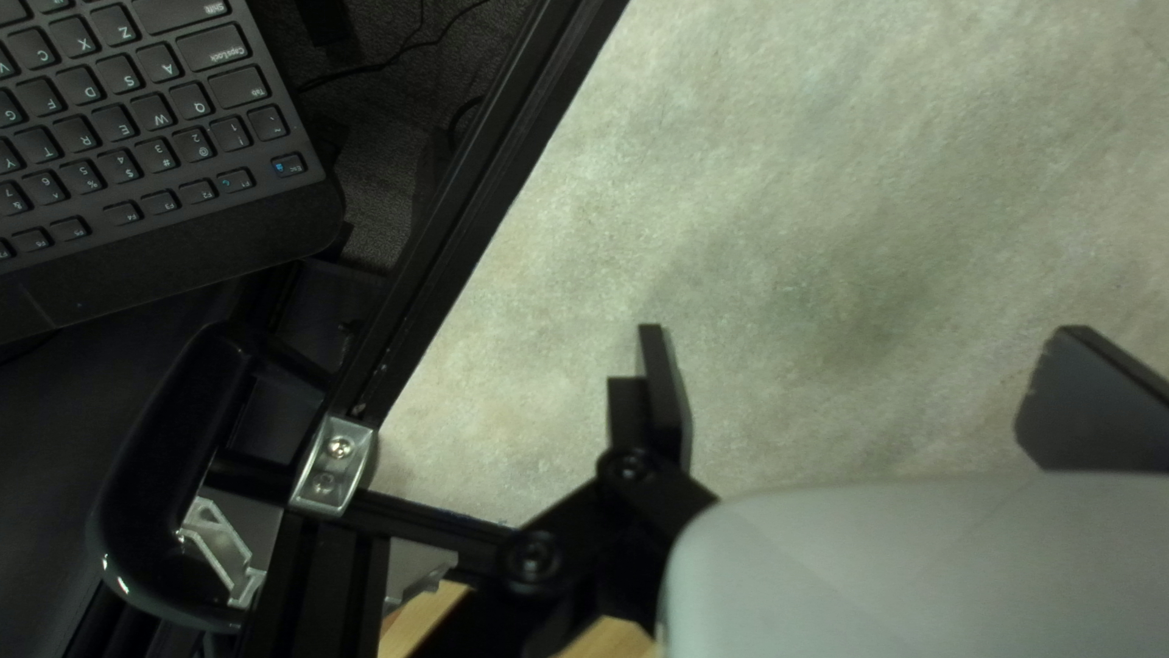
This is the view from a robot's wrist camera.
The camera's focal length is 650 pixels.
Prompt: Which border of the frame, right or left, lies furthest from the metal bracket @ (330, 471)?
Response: right

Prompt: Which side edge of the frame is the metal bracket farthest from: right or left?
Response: right

